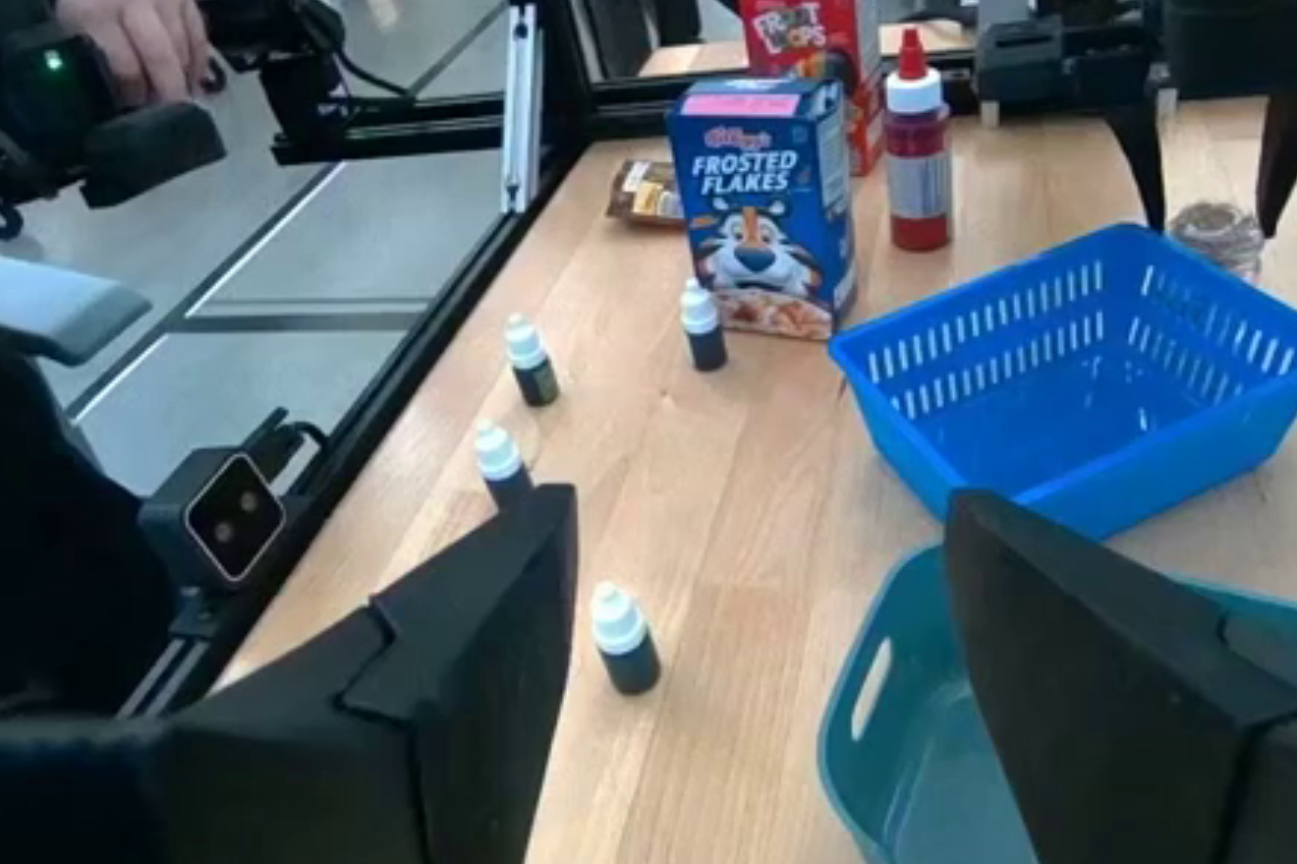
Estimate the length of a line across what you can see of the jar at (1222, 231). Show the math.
Actual size ≈ 3.8 cm
Edge pixels: (1180, 209), (1261, 252)
Apparent size = sqrt((1261 - 1180)^2 + (252 - 209)^2) = 92 px
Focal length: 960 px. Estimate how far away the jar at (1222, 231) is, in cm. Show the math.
Depth = focal length * actual size / apparent size = 960 * 3.8 / 92 = 39.7 cm
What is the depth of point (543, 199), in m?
0.680
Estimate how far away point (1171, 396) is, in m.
0.405
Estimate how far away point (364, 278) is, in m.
2.438
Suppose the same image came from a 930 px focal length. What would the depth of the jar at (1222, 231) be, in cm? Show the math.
Depth = focal length * actual size / apparent size = 930 * 3.8 / 92 = 38.4 cm
